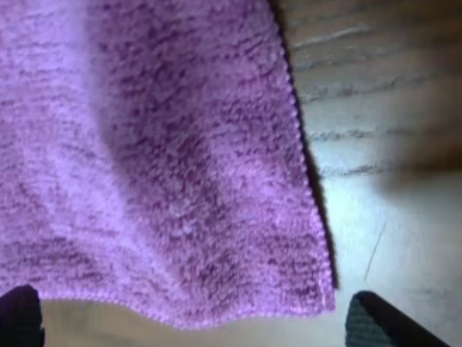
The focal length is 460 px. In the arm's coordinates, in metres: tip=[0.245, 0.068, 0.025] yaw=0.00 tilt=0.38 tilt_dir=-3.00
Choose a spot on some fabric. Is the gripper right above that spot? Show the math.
Fabric: pixel (21, 117)
Where the gripper would land: (241, 227)
Error right in the picture ~ -0.075 m
Error up in the picture ~ 0.019 m
Picture right, in the arm's axes = (cos(yaw), sin(yaw)) = (cos(0.00), sin(0.00)) = (1.000, 0.000)
Picture up, in the arm's axes = (-sin(yaw), cos(yaw)) = (0.000, 1.000)
Move = error right * picture right + error up * picture up = -0.075 * (1.000, 0.000) + 0.019 * (0.000, 1.000) = (-0.075, 0.019) m
New position = tip + move = (0.245, 0.068) + (-0.075, 0.019) = (0.170, 0.087) m
Length of the move = sqrt((-0.075)**2 + 0.019**2) = 0.077 m
Lined up (within 0.02 m)? 0.077 >= 0.02, so no
